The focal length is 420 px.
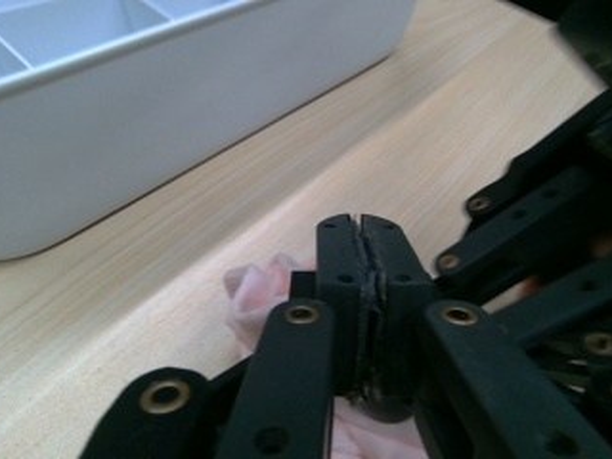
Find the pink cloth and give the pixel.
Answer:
(261, 287)

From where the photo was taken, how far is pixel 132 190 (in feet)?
0.60

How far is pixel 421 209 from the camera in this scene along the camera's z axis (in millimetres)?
213

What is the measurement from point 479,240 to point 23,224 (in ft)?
0.51

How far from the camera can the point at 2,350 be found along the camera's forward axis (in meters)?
0.15

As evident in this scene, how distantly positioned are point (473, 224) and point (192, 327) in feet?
0.36

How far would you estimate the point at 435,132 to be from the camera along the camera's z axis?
253mm

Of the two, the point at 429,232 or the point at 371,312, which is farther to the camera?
the point at 429,232

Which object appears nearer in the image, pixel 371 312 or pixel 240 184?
pixel 371 312

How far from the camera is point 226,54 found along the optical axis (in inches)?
6.55

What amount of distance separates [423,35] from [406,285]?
0.32 meters

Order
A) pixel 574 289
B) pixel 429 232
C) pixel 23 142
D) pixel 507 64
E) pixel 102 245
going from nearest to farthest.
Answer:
pixel 574 289 < pixel 23 142 < pixel 102 245 < pixel 429 232 < pixel 507 64

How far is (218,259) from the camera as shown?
0.589ft

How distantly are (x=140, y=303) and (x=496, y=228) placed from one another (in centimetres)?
13.1

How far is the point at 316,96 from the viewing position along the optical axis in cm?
25.1

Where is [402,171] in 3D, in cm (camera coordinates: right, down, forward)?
(5.4, -3.2, 22.8)

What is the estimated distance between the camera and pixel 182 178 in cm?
20.4

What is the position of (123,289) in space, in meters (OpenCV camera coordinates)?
(-0.072, 0.024, 0.166)
